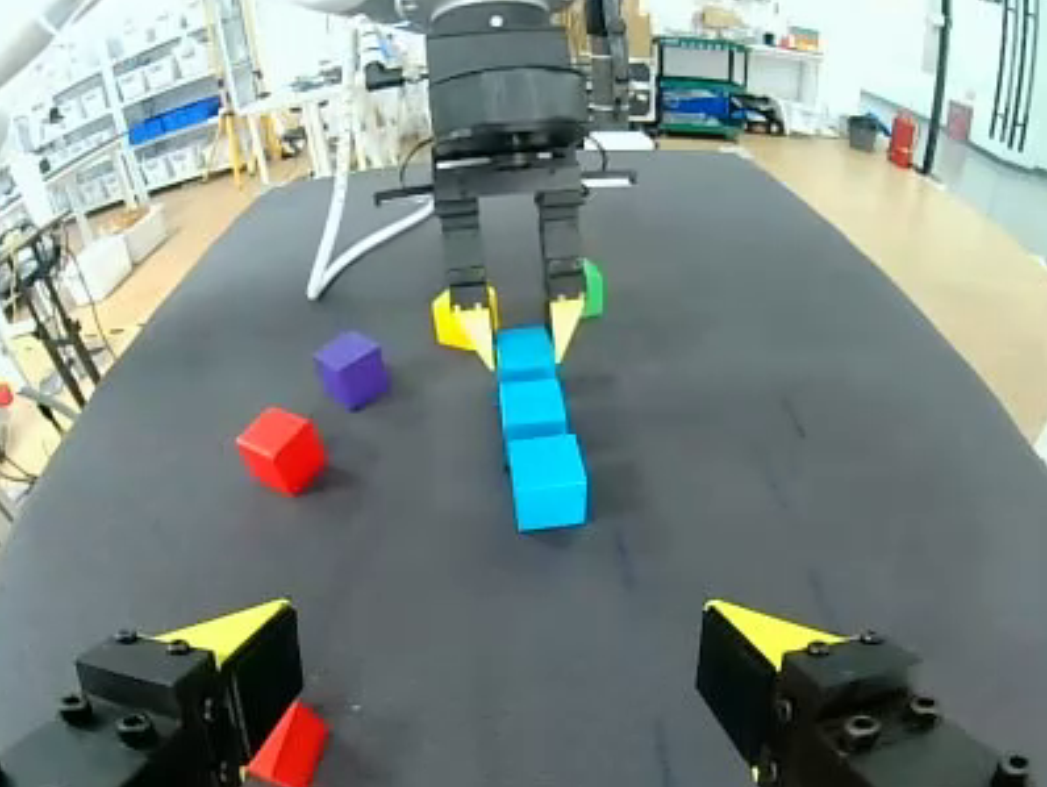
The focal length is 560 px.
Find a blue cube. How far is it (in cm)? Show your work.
Location: (545, 467)
Edge pixels: (543, 437), (554, 528)
Size in pixels = √((554 - 543)² + (528 - 437)²) = 92 px
Physical size ≈ 4.1 cm
Distance = focal length · physical size / size in pixels = 560 · 4.1 / 92 = 25.0 cm
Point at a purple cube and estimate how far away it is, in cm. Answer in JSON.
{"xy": [348, 367], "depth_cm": 29.9}
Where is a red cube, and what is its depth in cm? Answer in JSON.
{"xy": [282, 454], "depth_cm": 25.2}
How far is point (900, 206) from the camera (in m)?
2.549
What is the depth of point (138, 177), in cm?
343.8
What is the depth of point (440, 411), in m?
0.310
